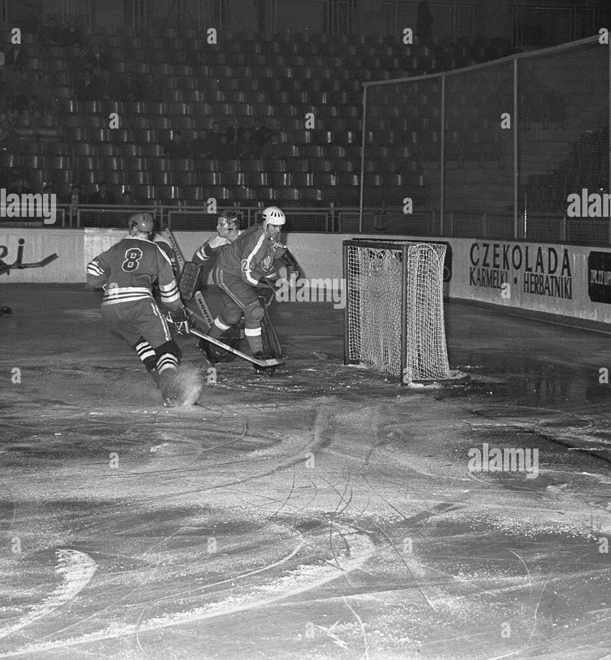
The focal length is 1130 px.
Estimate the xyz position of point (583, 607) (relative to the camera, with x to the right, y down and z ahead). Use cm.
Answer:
(119, 119, 483)

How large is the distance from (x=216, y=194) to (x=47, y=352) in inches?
514

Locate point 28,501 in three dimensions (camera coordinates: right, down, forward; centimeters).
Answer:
(-159, 99, 650)

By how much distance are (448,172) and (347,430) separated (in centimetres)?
1227

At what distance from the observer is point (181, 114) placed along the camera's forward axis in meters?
27.6

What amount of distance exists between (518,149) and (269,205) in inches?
339

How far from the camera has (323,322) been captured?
655 inches

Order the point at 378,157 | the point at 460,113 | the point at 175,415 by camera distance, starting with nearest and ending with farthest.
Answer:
1. the point at 175,415
2. the point at 460,113
3. the point at 378,157

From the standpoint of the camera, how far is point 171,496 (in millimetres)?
6640

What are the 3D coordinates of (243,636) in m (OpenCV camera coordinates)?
(-0.25, 1.22, 4.51)

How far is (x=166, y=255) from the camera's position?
9.70 meters

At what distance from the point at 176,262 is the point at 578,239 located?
308 inches

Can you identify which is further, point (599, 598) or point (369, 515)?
point (369, 515)

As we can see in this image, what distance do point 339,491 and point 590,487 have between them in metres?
1.54

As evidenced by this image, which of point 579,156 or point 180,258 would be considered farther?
point 579,156

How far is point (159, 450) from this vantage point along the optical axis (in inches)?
311

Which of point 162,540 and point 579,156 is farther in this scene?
point 579,156

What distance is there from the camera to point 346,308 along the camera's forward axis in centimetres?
1209

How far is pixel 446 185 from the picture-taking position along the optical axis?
20.0 metres

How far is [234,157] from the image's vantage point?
26.4 meters

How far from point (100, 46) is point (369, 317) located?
725 inches

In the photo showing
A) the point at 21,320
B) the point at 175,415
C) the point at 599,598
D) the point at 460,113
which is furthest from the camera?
the point at 460,113

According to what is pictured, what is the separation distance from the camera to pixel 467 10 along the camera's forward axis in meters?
33.4
